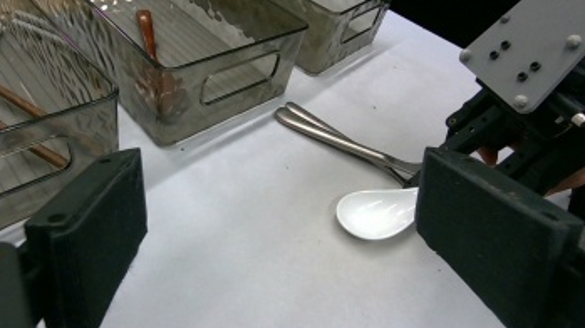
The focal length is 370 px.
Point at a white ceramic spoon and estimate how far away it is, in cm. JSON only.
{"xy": [374, 211], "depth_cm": 27.5}
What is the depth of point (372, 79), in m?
0.43
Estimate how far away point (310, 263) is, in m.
0.24
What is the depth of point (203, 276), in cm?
22.5
